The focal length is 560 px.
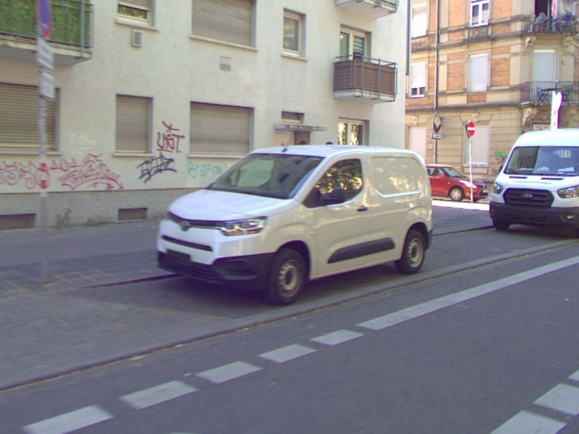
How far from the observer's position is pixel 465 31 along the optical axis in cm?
3378

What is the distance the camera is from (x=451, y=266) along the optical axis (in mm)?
9081

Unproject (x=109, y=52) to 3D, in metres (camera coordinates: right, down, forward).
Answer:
(-3.77, -3.32, 11.12)

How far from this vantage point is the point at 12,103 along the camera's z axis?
9.70 m

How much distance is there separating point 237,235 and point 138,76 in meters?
6.99

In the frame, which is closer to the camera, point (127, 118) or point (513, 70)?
point (127, 118)

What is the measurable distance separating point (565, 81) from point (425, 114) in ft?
24.2

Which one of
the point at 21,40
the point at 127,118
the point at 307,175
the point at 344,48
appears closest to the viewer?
the point at 307,175

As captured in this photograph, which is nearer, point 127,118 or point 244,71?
point 127,118

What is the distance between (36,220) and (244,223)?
601 centimetres

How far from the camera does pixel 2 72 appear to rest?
31.1 feet

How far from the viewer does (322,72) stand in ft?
54.1

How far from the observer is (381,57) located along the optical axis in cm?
1712

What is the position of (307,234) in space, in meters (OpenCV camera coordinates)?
(0.19, 0.18, 6.63)

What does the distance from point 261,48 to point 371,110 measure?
5.30 metres

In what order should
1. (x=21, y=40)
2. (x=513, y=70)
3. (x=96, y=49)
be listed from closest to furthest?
1. (x=21, y=40)
2. (x=96, y=49)
3. (x=513, y=70)

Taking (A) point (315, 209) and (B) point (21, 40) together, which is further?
(B) point (21, 40)

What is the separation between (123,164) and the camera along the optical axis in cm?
1168

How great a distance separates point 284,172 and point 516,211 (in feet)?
24.2

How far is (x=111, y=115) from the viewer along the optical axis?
1132 cm

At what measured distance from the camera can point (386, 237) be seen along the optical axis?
26.0 feet

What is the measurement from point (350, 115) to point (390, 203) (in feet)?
34.2

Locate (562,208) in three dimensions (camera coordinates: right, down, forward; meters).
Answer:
(5.77, -0.23, 13.20)
